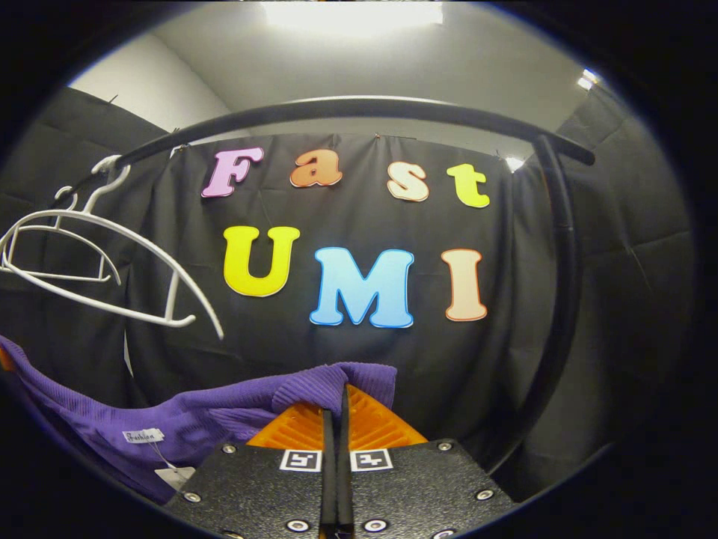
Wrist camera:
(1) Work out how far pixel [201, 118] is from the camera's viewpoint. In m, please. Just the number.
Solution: 1.441
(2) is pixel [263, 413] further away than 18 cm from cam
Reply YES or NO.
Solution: NO
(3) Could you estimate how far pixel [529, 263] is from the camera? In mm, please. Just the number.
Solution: 762
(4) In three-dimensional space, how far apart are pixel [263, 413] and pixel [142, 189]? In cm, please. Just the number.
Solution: 142.7
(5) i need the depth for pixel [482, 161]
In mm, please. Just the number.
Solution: 996
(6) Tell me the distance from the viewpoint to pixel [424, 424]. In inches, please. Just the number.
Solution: 26.4
